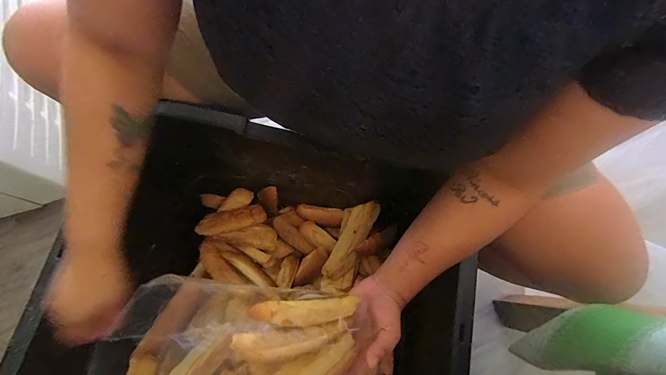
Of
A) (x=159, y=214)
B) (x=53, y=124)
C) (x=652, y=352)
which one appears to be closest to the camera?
(x=652, y=352)

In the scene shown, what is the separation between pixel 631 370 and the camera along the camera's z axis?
0.29 metres

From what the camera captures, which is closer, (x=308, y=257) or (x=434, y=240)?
(x=434, y=240)

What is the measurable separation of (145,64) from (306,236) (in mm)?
388

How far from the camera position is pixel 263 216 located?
574 mm

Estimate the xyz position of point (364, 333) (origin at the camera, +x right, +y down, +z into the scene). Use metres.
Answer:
(0.037, 0.172, 0.379)

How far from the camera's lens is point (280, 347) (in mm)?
307

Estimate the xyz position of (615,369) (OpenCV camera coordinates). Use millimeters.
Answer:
(260, 168, 302)

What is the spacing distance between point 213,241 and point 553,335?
512 millimetres

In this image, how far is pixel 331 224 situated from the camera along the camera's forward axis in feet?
1.97

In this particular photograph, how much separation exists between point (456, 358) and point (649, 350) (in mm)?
164

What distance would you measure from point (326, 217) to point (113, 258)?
14.02 inches

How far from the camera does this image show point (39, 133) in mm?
605

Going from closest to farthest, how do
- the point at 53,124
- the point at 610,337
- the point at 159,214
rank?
the point at 610,337 < the point at 159,214 < the point at 53,124

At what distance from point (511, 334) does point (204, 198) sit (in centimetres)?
75.3

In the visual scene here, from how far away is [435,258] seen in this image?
0.36 meters

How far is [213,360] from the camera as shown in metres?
0.48

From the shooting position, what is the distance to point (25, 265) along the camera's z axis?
67.6 centimetres

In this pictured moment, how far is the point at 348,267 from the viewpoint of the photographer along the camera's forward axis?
52.5cm

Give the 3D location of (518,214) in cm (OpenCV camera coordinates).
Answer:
(18.1, 2.6, 31.7)

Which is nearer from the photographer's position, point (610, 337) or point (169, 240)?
point (610, 337)

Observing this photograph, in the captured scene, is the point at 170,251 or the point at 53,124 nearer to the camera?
the point at 170,251

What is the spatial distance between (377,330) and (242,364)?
259 mm
